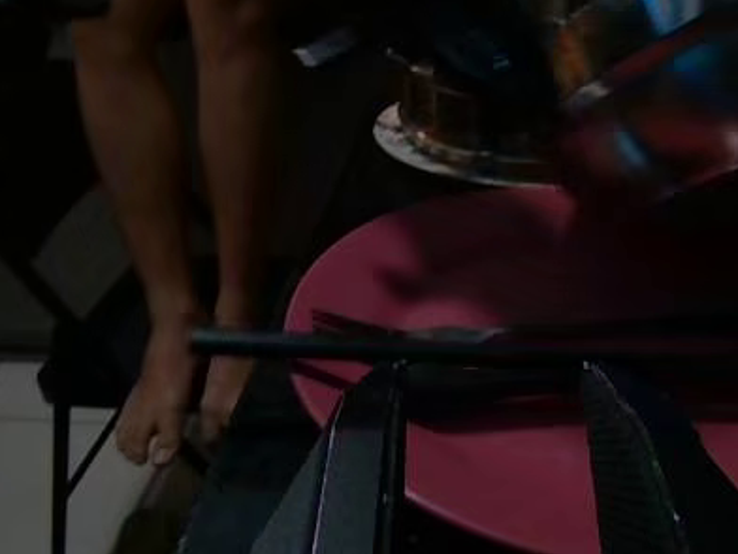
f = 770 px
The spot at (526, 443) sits 213 mm from the camera.
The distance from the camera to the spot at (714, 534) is 69 mm.
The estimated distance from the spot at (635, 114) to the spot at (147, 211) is 817 mm.
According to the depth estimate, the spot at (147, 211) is 974 mm from the camera.
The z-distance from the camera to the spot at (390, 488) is 78 mm.
